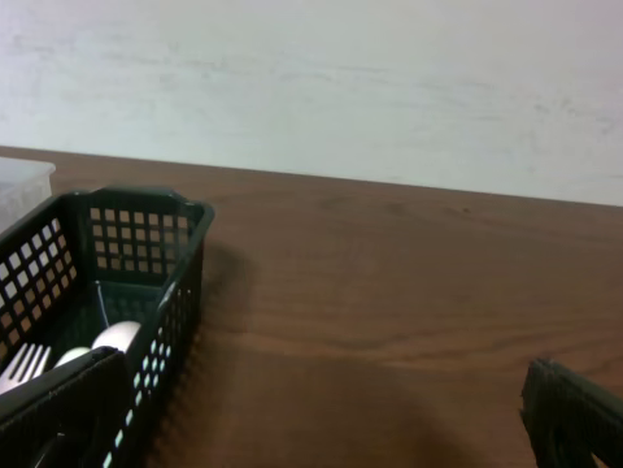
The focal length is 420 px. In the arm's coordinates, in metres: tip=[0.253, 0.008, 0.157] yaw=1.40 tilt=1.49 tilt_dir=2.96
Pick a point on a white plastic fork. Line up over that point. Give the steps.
White plastic fork: at (35, 352)
Spot straight below the gripper: below the image
Gap right in the image ~ -0.192 m
Gap up in the image ~ 0.144 m
Image right, in the arm's axes = (cos(yaw), sin(yaw)) = (cos(1.40), sin(1.40)) = (0.170, 0.985)
Image up, in the arm's axes = (-sin(yaw), cos(yaw)) = (-0.985, 0.170)
Move = gap right * image right + gap up * image up = -0.192 * (0.170, 0.985) + 0.144 * (-0.985, 0.170) = (-0.174, -0.165) m
Goal = tip + move = (0.253, 0.008) + (-0.174, -0.165) = (0.079, -0.157) m
Distance to move = sqrt((-0.174)**2 + (-0.165)**2) = 0.240 m
Lined up before the move (within 0.02 m)? 0.240 >= 0.02, so no
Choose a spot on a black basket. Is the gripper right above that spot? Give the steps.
Black basket: at (94, 265)
Spot straight below the gripper: below the image
Gap right in the image ~ -0.192 m
Gap up in the image ~ 0.235 m
Image right, in the arm's axes = (cos(yaw), sin(yaw)) = (cos(1.40), sin(1.40)) = (0.170, 0.985)
Image up, in the arm's axes = (-sin(yaw), cos(yaw)) = (-0.985, 0.170)
Move = gap right * image right + gap up * image up = -0.192 * (0.170, 0.985) + 0.235 * (-0.985, 0.170) = (-0.264, -0.149) m
Goal = tip + move = (0.253, 0.008) + (-0.264, -0.149) = (-0.011, -0.141) m
Distance to move = sqrt((-0.264)**2 + (-0.149)**2) = 0.303 m
Lined up (within 0.02 m)? 0.303 >= 0.02, so no
